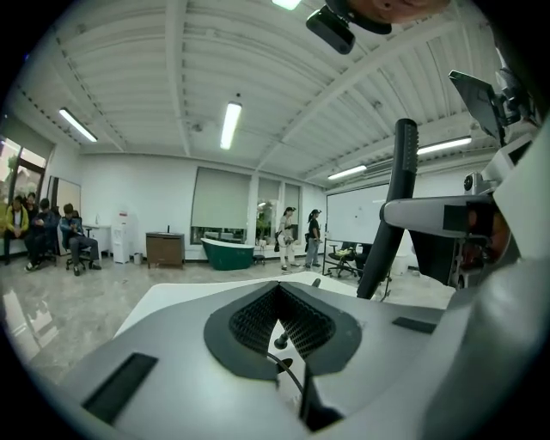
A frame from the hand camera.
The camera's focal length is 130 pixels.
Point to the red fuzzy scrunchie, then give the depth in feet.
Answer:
not in the image
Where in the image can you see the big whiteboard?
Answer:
(353, 215)
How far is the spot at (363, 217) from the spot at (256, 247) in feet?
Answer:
9.3 ft
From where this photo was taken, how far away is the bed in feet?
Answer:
no bed visible
